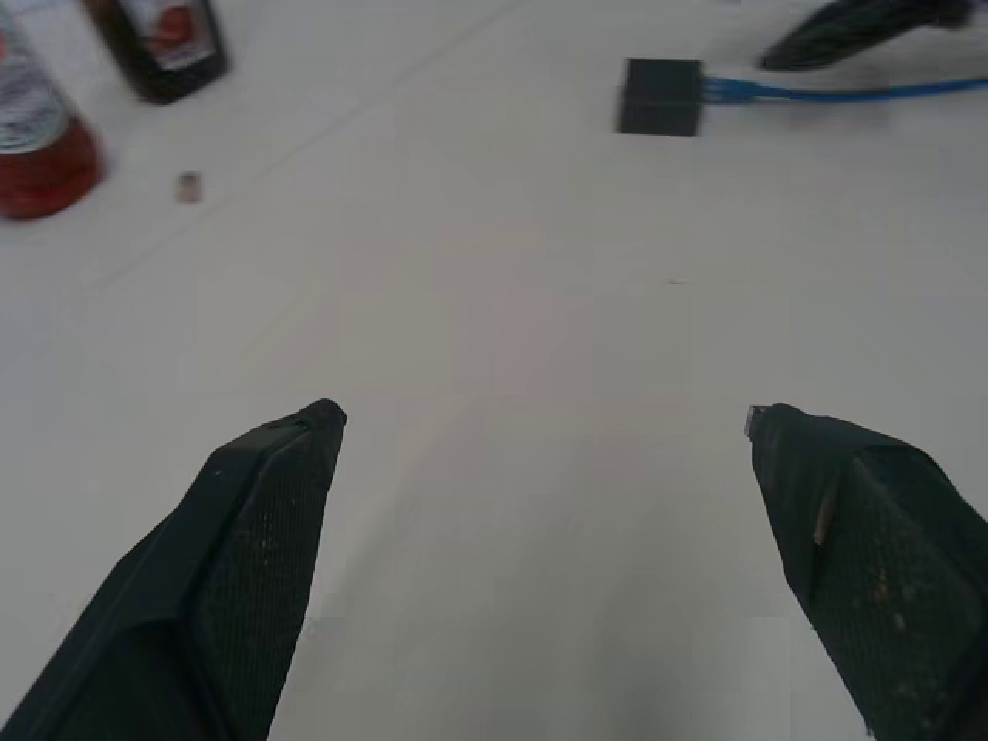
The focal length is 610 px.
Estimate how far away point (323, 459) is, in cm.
9.4
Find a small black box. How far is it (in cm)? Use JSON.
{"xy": [664, 88], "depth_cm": 32.3}
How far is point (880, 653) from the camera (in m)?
0.068
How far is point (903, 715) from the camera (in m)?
0.064
